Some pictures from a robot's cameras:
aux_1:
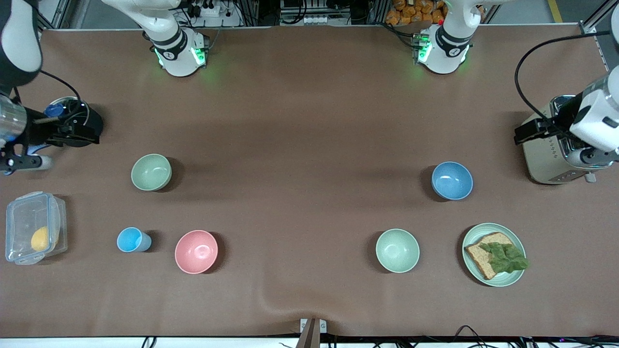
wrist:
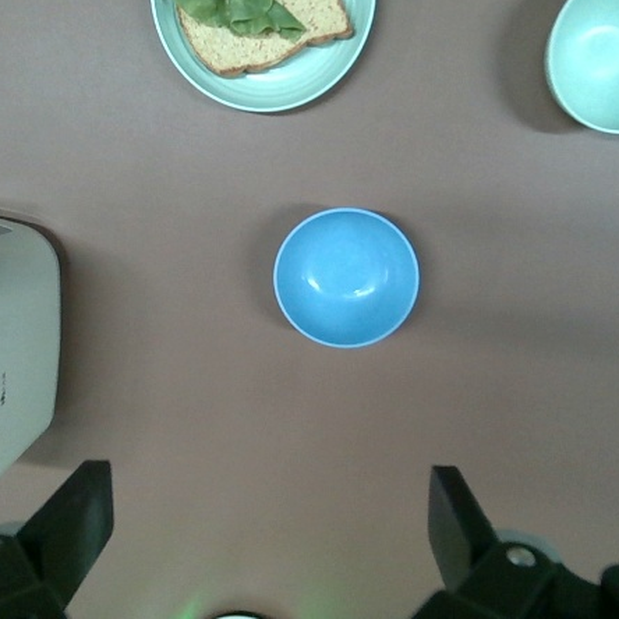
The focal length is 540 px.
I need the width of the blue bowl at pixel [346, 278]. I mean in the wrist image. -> roughly 5.4 inches
